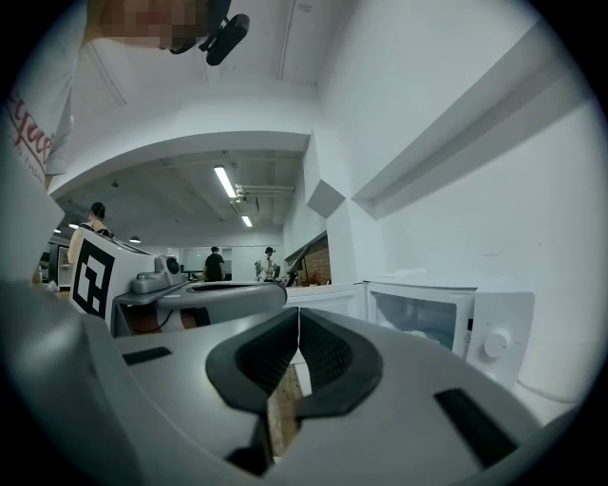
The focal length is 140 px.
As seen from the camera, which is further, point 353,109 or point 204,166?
point 204,166

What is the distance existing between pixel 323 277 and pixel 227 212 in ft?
13.602

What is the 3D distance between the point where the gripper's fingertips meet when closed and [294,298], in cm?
33.6

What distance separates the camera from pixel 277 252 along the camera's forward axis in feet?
15.720

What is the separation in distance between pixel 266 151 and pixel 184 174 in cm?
199.3

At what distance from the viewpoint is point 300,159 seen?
103.80 inches

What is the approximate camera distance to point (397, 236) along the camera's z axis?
699 millimetres

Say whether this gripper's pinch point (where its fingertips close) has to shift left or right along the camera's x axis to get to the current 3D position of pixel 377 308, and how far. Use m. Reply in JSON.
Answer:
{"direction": "right", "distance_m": 0.278}

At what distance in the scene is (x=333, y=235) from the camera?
111.1 centimetres

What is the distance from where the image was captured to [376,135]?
0.573 m

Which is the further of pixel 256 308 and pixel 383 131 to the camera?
pixel 383 131

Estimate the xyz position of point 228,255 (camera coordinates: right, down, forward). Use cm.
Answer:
(-250.0, 61.7, 458.8)

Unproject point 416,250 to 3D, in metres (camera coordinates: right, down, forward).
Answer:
(0.558, 0.059, 0.580)

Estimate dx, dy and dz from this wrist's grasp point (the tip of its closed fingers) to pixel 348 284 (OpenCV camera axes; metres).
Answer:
(0.160, 0.098, 0.334)

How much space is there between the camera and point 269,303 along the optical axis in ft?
0.346

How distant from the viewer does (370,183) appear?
2.304 ft

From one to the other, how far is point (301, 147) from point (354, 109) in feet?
2.044

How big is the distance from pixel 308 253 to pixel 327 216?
1644 millimetres

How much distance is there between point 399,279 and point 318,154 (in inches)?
37.17

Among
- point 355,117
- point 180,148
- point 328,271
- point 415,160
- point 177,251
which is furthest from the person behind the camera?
point 177,251

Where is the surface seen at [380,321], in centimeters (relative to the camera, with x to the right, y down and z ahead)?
(29.1, 30.7, 44.2)

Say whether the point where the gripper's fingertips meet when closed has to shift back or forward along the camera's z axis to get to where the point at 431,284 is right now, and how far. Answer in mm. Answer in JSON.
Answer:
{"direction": "forward", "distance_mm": 121}

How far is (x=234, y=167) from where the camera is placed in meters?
2.583

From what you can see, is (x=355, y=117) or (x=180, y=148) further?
(x=180, y=148)

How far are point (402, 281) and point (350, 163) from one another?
0.812 metres

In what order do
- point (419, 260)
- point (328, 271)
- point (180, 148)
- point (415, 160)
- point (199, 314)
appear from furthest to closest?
point (328, 271), point (180, 148), point (419, 260), point (415, 160), point (199, 314)

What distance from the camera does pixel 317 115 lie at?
116.1 cm
